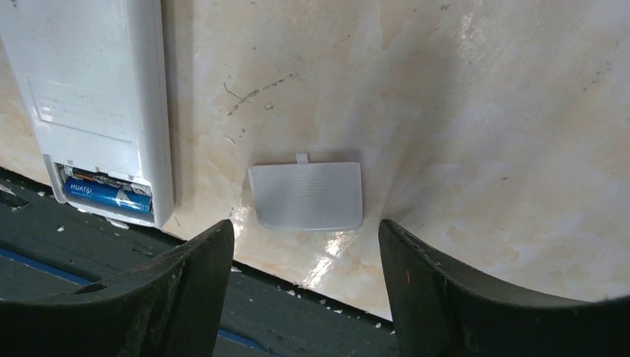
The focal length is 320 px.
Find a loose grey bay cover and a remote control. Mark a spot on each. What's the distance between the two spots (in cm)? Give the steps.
Loose grey bay cover: pixel (307, 195), depth ≈ 14.8 cm
Remote control: pixel (89, 97), depth ≈ 11.7 cm
Gap in the image plane ≈ 8.8 cm
Depth gap = 14.8 - 11.7 = 3.1 cm
Straight-line distance = √(gap in the image plane² + depth gap²) = √(8.8² + 3.1²) = 9.3 cm
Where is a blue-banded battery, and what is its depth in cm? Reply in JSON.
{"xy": [108, 195], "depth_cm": 15.0}
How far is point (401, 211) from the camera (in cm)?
14.5
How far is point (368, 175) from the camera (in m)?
0.14
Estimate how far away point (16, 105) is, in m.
0.14
